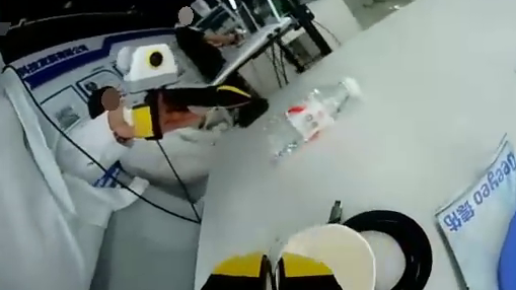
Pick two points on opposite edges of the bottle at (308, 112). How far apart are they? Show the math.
True size ~ 5.0 cm
Endpoints: (301, 101), (320, 130)
Size in pixels = sqrt((320 - 301)**2 + (130 - 101)**2) = 35 px
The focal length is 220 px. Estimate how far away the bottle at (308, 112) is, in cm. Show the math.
Depth = focal length * true size / size in pixels = 220 * 5.0 / 35 = 31.4 cm
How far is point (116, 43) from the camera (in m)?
2.299
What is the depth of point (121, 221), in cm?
31.6
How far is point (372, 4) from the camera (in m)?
3.059
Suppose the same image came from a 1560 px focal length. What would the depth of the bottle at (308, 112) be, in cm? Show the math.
Depth = focal length * true size / size in pixels = 1560 * 5.0 / 35 = 222.9 cm
